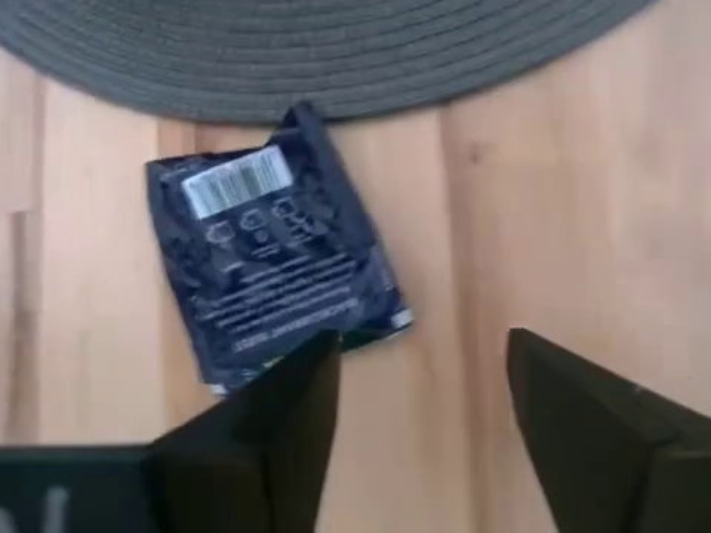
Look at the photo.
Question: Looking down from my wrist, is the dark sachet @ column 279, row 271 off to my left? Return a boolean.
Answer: true

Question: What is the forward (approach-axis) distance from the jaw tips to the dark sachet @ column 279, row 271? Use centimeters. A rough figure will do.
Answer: The dark sachet @ column 279, row 271 is 3 centimeters ahead.

